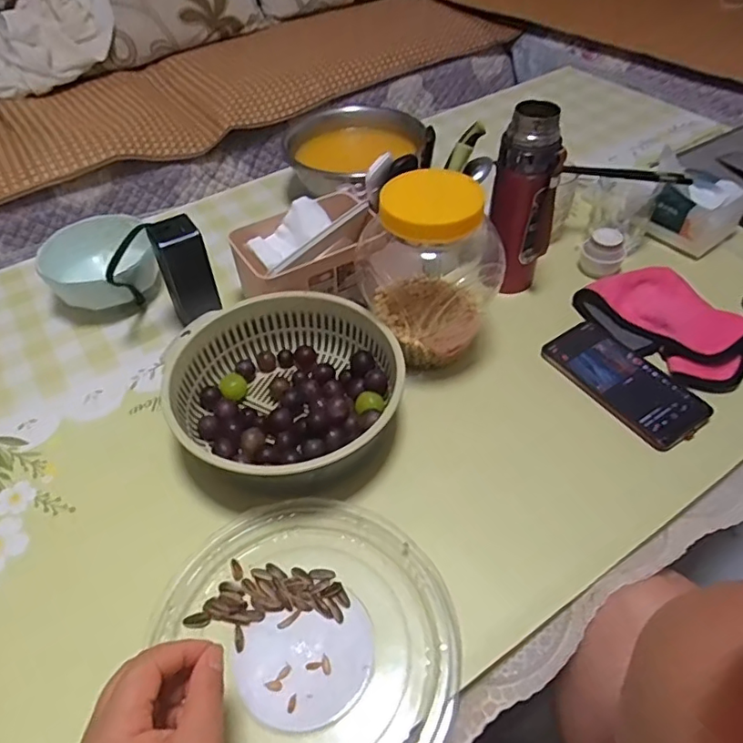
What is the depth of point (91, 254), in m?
0.682
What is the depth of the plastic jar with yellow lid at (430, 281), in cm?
57.3
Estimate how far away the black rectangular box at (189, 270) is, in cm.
63.9
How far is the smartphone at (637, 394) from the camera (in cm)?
58.8
